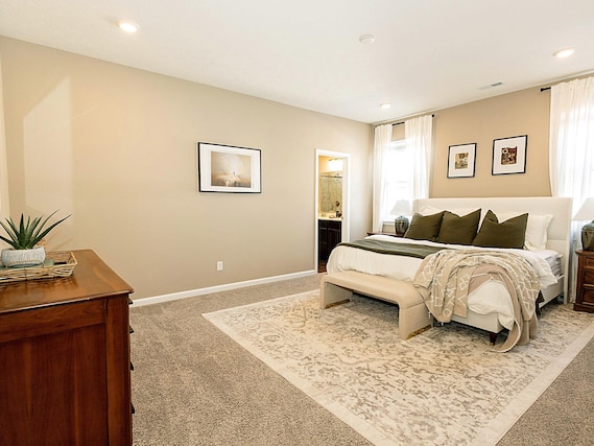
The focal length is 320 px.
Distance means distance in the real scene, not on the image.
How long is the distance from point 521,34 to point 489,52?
1.16 ft

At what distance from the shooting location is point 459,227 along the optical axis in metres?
4.15

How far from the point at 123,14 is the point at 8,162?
1723 millimetres

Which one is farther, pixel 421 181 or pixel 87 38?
pixel 421 181

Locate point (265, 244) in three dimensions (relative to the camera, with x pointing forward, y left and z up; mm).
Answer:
(4798, 474, -332)

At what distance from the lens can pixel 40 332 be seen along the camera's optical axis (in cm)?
109

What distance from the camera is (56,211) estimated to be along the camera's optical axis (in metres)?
3.16

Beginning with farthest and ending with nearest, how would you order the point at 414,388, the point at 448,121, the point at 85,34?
the point at 448,121 > the point at 85,34 > the point at 414,388

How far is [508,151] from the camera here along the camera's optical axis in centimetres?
440

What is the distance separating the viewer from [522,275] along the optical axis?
2.74m

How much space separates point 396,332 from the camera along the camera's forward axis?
2.99m

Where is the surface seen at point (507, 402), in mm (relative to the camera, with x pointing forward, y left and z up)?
(1970, -1291, -1100)

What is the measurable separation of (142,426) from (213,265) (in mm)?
2604

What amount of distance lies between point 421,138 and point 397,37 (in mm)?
2674

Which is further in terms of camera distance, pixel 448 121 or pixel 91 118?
pixel 448 121

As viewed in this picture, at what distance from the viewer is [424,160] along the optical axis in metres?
5.26

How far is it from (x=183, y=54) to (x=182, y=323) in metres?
2.73

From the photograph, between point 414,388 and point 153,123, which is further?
point 153,123

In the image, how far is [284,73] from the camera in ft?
12.2

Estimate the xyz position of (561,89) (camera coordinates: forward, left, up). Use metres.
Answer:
(3.88, -3.17, 1.61)

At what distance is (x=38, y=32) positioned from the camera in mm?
2819

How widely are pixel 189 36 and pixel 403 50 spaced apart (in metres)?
2.05

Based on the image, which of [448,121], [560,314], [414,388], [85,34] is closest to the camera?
[414,388]
